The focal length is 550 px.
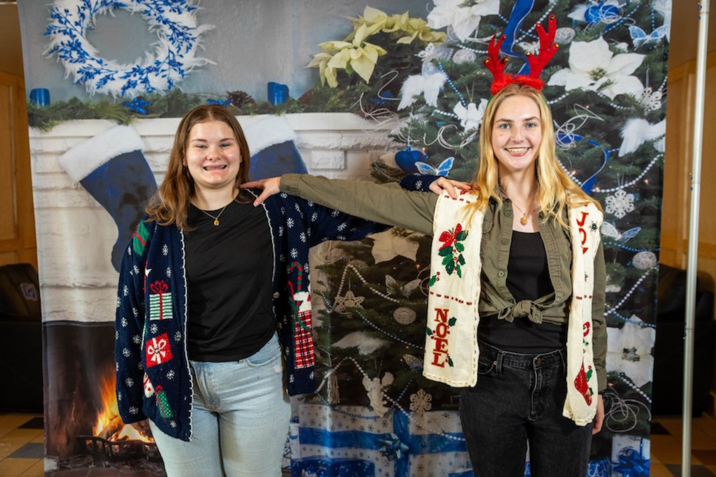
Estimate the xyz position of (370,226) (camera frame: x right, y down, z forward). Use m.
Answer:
(0.04, -0.04, 1.80)

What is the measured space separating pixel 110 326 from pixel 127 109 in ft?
3.45

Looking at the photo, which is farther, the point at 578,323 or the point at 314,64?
the point at 314,64

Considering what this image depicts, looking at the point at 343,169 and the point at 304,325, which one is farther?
the point at 343,169

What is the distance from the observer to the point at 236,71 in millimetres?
2467

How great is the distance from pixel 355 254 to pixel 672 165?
1.44 metres

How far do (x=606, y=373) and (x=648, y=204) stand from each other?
751mm

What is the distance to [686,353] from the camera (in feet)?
7.72

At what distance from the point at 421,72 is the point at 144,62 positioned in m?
1.26

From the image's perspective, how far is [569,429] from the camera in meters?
1.53

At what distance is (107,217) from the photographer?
8.59 feet

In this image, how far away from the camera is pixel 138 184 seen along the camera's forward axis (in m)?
2.58

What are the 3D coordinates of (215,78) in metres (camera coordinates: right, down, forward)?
(-0.65, -0.73, 2.48)

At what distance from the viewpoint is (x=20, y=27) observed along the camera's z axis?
256 centimetres

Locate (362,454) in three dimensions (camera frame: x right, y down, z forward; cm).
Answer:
(2, 102, 257)

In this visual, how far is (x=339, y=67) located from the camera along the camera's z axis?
2396 mm

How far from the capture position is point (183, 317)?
157 centimetres

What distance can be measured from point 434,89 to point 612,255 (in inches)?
42.0

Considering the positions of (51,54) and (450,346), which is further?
(51,54)

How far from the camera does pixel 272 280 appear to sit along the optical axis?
5.49ft

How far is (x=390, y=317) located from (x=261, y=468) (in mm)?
988
